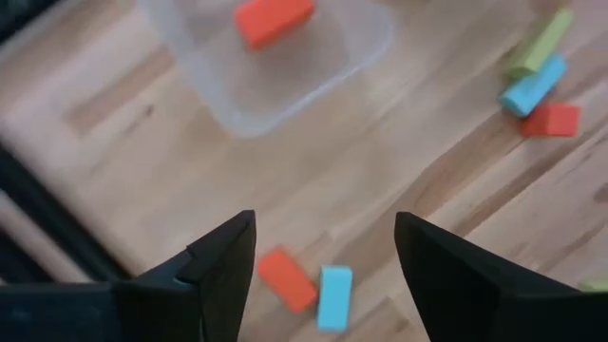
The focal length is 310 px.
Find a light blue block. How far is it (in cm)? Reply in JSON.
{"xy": [526, 91], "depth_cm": 29.8}
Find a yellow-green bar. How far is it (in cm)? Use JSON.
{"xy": [537, 47], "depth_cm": 28.0}
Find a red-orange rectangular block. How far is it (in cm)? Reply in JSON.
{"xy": [267, 18], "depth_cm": 24.4}
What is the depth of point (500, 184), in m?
0.32
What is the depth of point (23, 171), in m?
0.27
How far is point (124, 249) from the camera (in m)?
0.29
